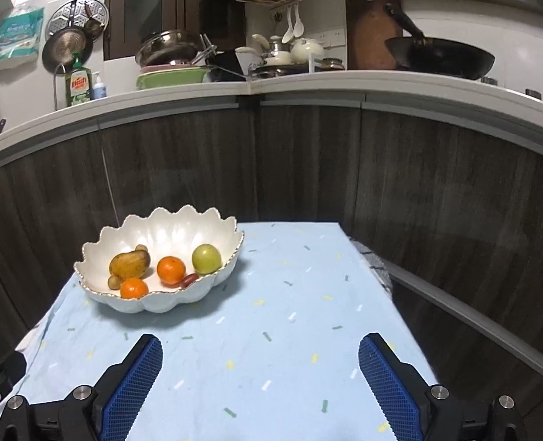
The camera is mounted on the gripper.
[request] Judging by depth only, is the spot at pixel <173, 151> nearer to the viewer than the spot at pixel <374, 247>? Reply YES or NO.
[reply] NO
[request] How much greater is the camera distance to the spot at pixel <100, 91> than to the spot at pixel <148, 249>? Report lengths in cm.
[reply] approx. 34.4 cm
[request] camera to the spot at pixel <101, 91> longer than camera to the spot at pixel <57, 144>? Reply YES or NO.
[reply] YES
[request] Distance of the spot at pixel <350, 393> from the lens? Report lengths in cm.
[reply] approx. 22.5 cm
